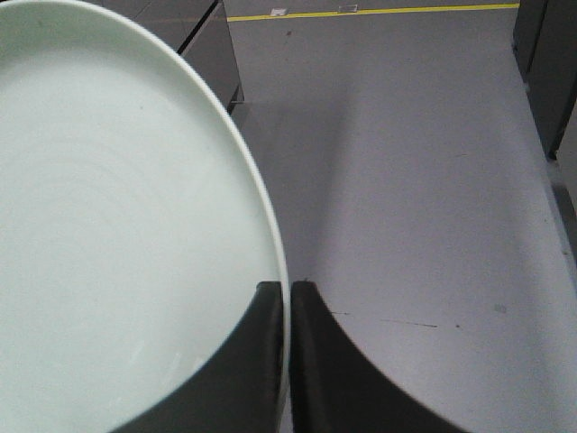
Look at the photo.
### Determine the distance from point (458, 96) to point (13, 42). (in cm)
Close to 201 cm.

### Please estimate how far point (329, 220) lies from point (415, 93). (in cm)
It's about 85 cm.

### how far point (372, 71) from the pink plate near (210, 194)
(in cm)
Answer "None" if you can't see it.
None

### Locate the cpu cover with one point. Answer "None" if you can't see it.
None

